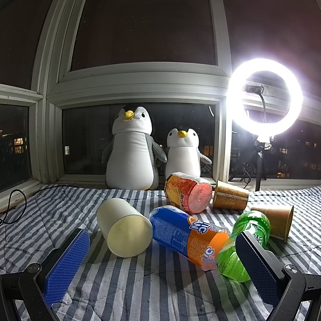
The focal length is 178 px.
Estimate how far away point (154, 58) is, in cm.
56.1
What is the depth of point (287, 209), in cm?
26.1
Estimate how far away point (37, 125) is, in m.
0.58
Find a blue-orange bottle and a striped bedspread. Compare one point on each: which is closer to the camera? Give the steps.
Blue-orange bottle: pixel (187, 236), depth ≈ 23.3 cm
Striped bedspread: pixel (162, 312), depth ≈ 15.6 cm
Depths: 15.6 < 23.3
Closer to the camera: striped bedspread
